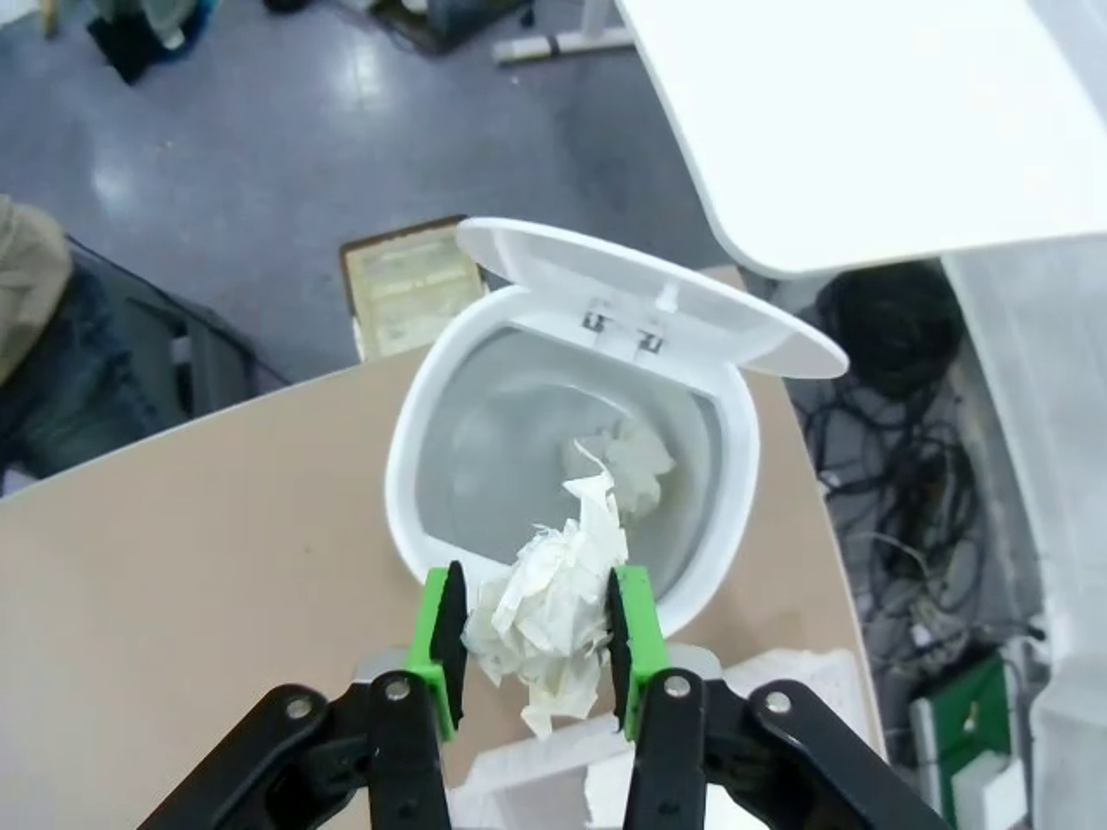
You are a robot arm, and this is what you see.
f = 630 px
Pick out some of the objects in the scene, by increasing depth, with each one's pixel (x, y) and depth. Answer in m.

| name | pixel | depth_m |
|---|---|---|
| white table | [815, 135] | 0.421 |
| black cable bundle | [900, 327] | 1.264 |

